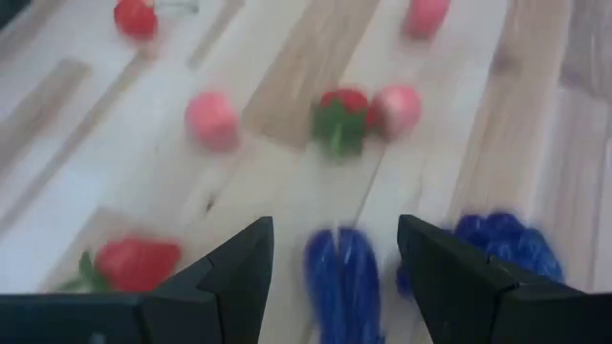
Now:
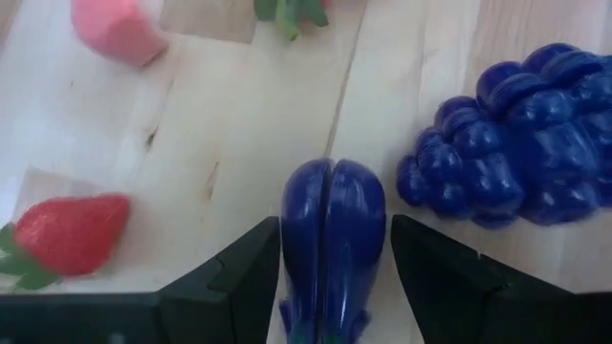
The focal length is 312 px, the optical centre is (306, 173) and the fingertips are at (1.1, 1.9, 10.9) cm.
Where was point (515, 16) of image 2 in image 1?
[484, 176]
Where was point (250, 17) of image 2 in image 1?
[305, 134]
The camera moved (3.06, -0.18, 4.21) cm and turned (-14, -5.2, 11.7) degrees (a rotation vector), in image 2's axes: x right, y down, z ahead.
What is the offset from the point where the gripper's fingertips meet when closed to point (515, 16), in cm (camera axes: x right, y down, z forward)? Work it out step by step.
In image 1: (484, 176)
Lens distortion: small
With the camera's turn undone = (484, 176) rotated by (14, 5.2, -11.7) degrees = (521, 53)
Parallax in y = 53 - 16 = 37 px
Pixels from centre = 53 - 173 = -120 px
Depth = (focal length * move down - pixels from centre * move ahead) / parallax = (312 * (-0.18) - (-120) * 4.21) / 37 = (-56.16 - (-505.2)) / 37 = 449.04 / 37 = 12.1 cm
Right of the camera = (x - centre x) * depth / focal length = (515 - 306) * 12.1 / 312 = 8.1 cm
Down from the camera = (y - centre y) * depth / focal length = (16 - 173) * 12.1 / 312 = -6.1 cm
Offset = (right, down, depth) - fingertips = (8.1, -6.1, 12.1) - (1.1, 1.9, 10.9) = (7.0, -8.0, 1.2) cm
Would closing now pinch that exact spot? no
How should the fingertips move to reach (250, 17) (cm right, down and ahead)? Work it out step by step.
In image 1: (305, 134)
Lens distortion: small
With the camera's turn undone = (305, 134) rotated by (14, 5.2, -11.7) degrees = (318, 51)
Parallax in x = 318 - 250 = 68 px
Pixels from centre = 318 - 306 = 12 px
Depth = (focal length * move right - pixels from centre * move ahead) / parallax = (312 * 3.06 - 12 * 4.21) / 68 = (954.72 - 50.52) / 68 = 904.2 / 68 = 13.3 cm
Right of the camera = (x - centre x) * depth / focal length = (250 - 306) * 13.3 / 312 = -2.4 cm
Down from the camera = (y - centre y) * depth / focal length = (17 - 173) * 13.3 / 312 = -6.7 cm
Offset = (right, down, depth) - fingertips = (-2.4, -6.7, 13.3) - (1.1, 1.9, 10.9) = (-3.5, -8.6, 2.4) cm
Would closing now pinch that exact spot? no
